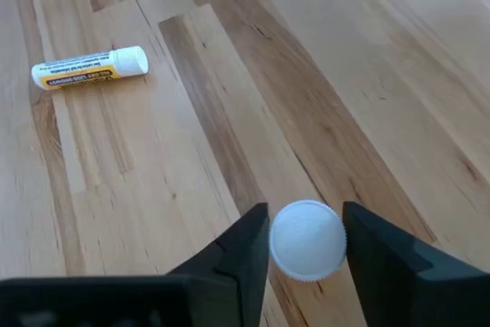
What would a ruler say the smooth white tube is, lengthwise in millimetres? 77 mm
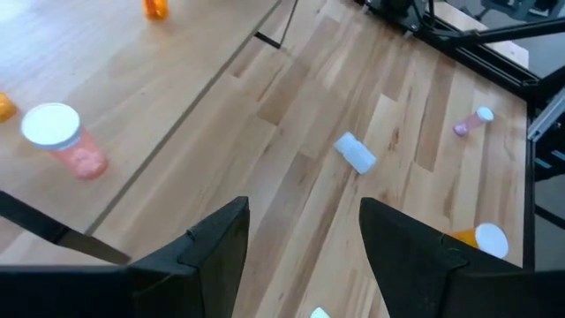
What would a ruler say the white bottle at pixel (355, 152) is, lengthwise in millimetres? 63 mm
